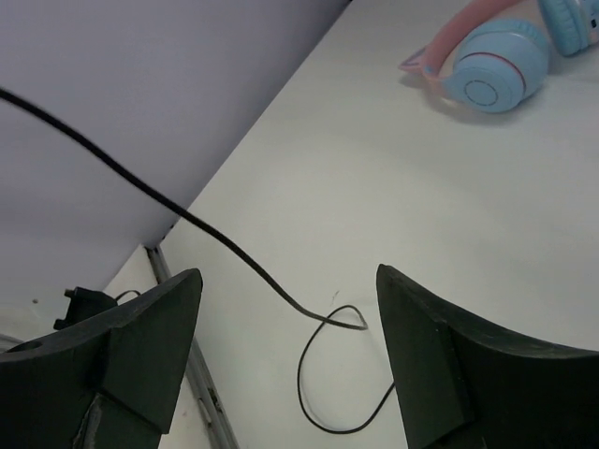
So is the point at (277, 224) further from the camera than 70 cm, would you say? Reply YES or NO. NO
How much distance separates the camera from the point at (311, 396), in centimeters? about 35.6 cm
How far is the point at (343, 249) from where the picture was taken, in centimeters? about 42.1 cm
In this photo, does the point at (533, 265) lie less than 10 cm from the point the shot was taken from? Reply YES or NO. NO
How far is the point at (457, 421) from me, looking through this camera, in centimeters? about 7.4 cm
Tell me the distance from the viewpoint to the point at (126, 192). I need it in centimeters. about 73.1 cm
